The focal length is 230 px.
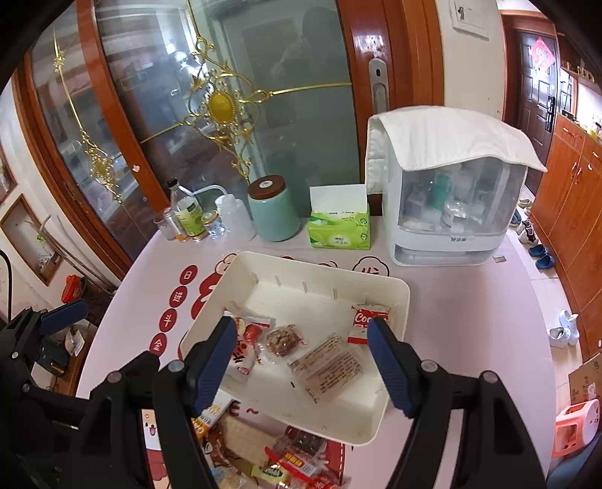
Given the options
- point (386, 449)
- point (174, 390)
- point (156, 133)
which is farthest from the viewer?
point (156, 133)

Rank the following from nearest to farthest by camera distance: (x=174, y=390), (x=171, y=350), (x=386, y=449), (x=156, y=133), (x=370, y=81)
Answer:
1. (x=174, y=390)
2. (x=386, y=449)
3. (x=370, y=81)
4. (x=171, y=350)
5. (x=156, y=133)

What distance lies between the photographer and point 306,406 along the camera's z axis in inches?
11.53

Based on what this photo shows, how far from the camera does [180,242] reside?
0.628 meters

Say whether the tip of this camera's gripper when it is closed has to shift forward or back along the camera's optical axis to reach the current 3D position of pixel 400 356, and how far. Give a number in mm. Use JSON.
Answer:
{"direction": "back", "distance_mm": 49}

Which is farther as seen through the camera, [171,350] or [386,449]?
[171,350]

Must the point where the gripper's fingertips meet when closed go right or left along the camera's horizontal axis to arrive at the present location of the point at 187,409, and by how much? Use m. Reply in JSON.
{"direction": "left", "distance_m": 0.039}

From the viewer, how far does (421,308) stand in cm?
36.4

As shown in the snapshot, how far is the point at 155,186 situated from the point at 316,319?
0.603m

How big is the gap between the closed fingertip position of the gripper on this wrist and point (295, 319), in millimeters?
281

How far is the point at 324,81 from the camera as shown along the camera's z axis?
0.352 metres

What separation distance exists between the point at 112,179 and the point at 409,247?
0.996 metres

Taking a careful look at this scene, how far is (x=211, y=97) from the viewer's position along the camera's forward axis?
0.389 m

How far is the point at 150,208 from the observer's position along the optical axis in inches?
28.75

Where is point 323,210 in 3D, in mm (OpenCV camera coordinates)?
(45, -102, 476)

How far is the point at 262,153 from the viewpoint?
1.641 ft

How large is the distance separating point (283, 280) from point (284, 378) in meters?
0.183

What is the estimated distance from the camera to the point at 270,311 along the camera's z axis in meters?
0.420

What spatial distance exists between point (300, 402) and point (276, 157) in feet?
1.652

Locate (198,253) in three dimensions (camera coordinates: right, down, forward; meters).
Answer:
(-0.278, -0.016, 0.577)

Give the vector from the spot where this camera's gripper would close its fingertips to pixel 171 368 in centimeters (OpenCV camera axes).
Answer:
(-5.0, 0.5, -6.0)

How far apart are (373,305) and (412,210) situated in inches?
6.67

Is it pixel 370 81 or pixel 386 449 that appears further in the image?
pixel 370 81

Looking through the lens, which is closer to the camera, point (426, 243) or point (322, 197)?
point (426, 243)

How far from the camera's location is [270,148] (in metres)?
0.487

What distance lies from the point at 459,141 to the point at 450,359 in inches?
12.89

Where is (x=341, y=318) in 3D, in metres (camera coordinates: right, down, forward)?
(0.069, 0.101, 0.384)
